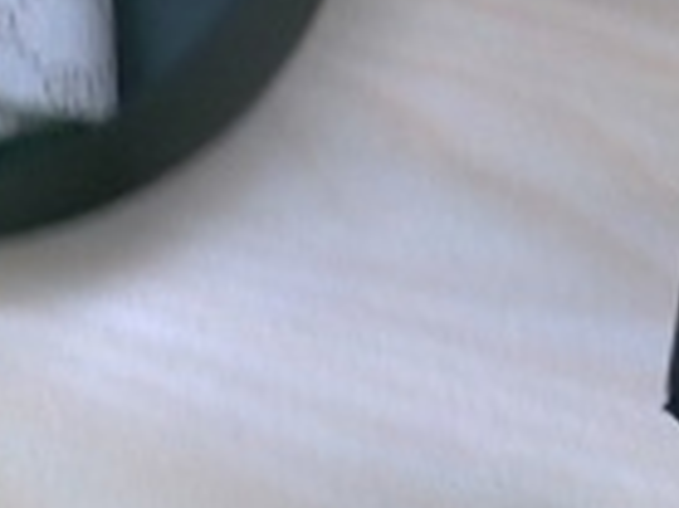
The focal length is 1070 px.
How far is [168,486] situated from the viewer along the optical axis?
17.5 centimetres

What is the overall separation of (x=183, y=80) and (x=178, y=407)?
0.055 meters

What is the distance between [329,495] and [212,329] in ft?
0.111

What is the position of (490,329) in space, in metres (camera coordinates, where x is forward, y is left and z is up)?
(0.179, -0.024, -0.012)

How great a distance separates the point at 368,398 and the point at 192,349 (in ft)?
0.101

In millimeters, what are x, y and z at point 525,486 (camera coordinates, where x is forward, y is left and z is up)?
(171, -27, -35)

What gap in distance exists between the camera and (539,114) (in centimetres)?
19.1

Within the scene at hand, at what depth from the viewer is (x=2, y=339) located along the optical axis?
18.5 cm

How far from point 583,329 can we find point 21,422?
9.5 cm

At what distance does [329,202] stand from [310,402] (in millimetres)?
35

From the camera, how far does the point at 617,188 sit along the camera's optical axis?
0.185 m

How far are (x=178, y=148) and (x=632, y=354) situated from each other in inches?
3.24

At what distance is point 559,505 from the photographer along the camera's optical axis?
0.169 meters

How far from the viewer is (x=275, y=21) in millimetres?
187

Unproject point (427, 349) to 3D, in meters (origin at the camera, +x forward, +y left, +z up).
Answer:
(0.179, -0.014, -0.015)

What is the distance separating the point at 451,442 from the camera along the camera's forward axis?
0.569 feet

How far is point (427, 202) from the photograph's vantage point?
0.187 metres

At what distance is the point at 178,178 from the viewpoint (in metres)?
0.193
